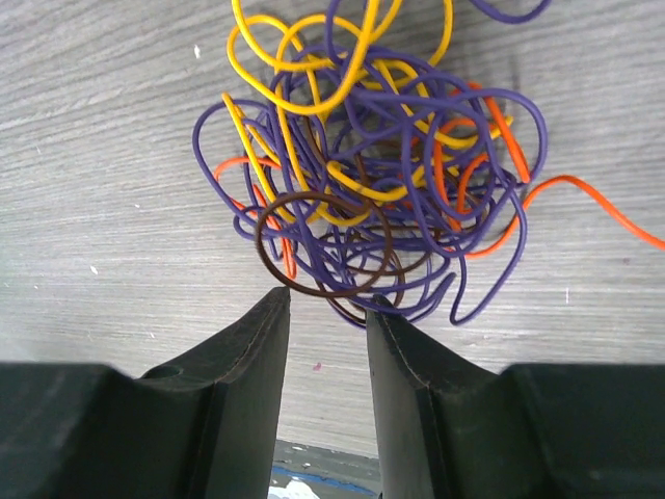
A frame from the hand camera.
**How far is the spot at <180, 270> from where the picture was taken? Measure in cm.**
About 22.3 cm.

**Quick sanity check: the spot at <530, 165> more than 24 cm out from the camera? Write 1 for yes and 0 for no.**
0

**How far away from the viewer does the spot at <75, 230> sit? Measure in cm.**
About 22.9 cm.

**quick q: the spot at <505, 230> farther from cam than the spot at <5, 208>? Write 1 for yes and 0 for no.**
0

